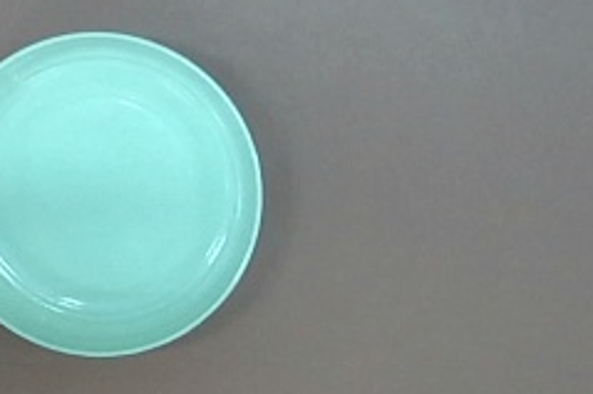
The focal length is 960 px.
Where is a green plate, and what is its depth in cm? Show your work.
Pixel: (98, 197)
Edges: (99, 33), (99, 358)
Apparent size = 358 - 33 = 325 px
Physical size ≈ 19.9 cm
Depth = focal length × physical size / apparent size = 960 × 19.9 / 325 = 58.8 cm
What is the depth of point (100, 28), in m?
0.589
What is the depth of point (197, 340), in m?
0.619
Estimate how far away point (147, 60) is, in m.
0.579
